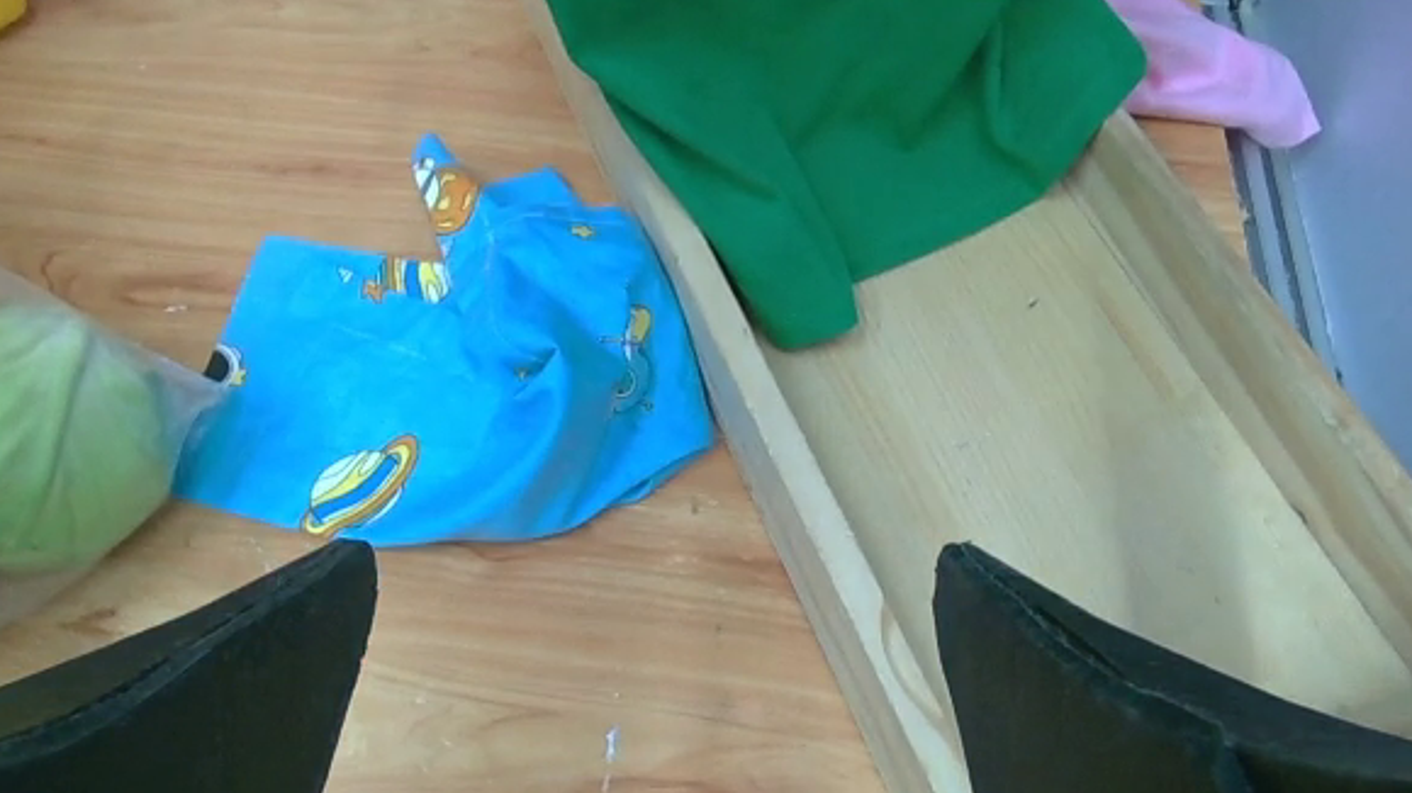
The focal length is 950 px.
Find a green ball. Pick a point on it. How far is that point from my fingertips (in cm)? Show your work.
Where the fingertips would meet: at (650, 568), depth ~ 14.9 cm
Green ball: at (47, 448), depth ~ 32.9 cm
Ahead = object depth - fingertip depth = 32.9 - 14.9 = 18.0 cm
Right of the fingertips ~ -22.0 cm
Down from the fingertips ~ -1.8 cm
Total distance = sqrt(ahead**2 + right**2 + down**2) = sqrt(18.0**2 + (-22.0)**2 + (-1.8)**2) = 28.5 cm
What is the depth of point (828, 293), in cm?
42.0
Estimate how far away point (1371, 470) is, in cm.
37.6
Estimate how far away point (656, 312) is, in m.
0.404
